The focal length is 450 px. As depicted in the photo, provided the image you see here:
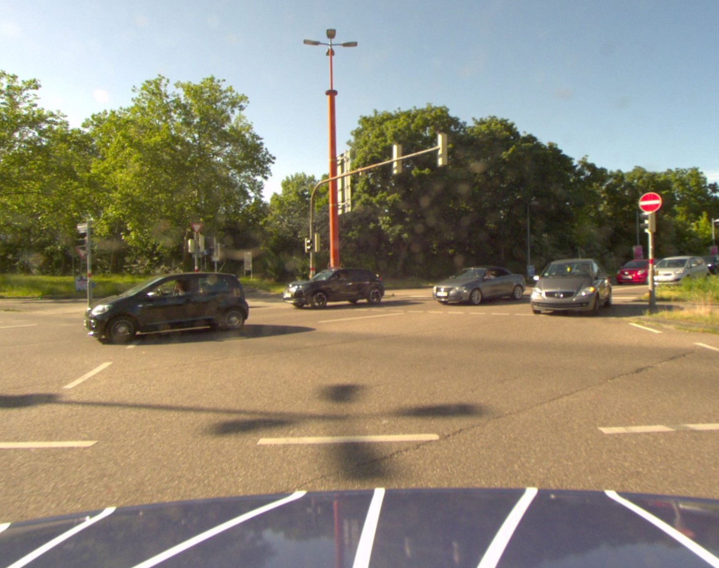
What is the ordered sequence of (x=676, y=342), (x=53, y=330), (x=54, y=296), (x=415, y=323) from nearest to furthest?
(x=676, y=342)
(x=415, y=323)
(x=53, y=330)
(x=54, y=296)

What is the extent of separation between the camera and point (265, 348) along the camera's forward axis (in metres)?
9.18

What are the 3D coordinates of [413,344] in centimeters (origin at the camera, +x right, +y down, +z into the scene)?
(112, 121, 908)

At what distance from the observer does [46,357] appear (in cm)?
909

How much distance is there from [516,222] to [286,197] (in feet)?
143

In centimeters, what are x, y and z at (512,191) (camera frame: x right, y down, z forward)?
(1158, -690, 3295)

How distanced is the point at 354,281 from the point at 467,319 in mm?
6249

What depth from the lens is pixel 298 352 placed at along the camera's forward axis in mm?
8687

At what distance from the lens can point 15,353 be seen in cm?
972

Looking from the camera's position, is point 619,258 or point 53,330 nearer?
point 53,330

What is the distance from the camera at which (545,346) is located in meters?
8.34

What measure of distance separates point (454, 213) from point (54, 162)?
2636 centimetres

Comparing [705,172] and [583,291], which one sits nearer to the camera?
[583,291]

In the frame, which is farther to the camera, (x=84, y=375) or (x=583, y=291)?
(x=583, y=291)

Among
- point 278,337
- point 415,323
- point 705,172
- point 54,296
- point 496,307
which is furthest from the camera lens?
point 705,172

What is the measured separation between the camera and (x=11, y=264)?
259 feet

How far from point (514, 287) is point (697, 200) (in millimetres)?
66815

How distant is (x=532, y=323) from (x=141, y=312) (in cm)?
946

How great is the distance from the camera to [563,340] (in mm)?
8898

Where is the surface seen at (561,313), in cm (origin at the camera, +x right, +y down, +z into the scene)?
(612, 88, 1327)

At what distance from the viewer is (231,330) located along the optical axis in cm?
1108

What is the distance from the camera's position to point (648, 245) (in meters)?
52.3

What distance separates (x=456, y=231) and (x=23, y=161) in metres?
30.2
